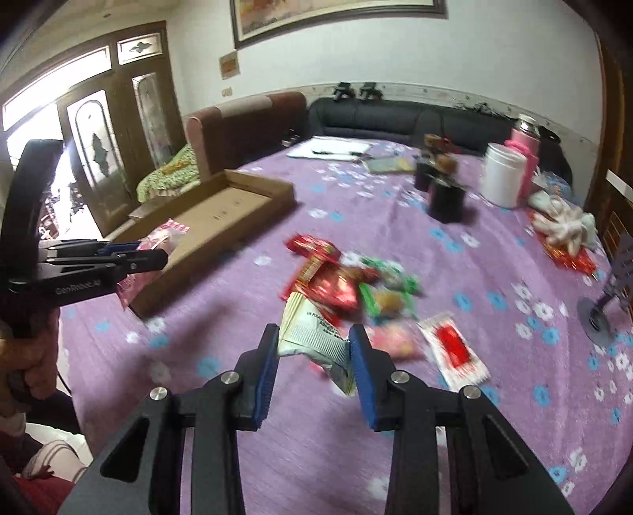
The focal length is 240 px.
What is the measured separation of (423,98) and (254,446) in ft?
6.007

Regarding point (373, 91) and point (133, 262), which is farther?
point (373, 91)

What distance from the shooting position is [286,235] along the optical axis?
32.9 cm

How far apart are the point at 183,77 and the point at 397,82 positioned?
2.778 meters

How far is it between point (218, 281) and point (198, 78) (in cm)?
319.5

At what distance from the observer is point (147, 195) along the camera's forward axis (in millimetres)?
1980

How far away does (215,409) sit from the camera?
5.8cm

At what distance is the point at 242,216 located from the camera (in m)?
0.309

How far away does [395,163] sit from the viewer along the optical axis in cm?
50.4

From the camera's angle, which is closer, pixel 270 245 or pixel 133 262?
pixel 133 262

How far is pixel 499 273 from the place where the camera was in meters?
0.237

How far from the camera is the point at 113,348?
0.642ft

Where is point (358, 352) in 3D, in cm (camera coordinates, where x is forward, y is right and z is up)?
(9.4, 1.8, -3.5)

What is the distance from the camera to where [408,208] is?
13.78 inches

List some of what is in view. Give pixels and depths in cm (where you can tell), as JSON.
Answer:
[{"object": "blurry pink packet", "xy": [396, 341], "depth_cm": 18.0}, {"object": "white canister", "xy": [503, 178], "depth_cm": 32.0}, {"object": "cream wrapper", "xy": [313, 341], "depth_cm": 10.8}, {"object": "red label", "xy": [455, 349], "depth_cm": 17.0}, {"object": "pink flask", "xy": [531, 157]}]

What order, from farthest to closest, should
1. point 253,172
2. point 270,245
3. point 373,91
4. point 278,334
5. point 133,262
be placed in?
point 373,91, point 253,172, point 270,245, point 133,262, point 278,334

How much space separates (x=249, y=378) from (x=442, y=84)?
1800mm

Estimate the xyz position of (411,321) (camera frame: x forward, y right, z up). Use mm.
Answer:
(210, 89, -51)
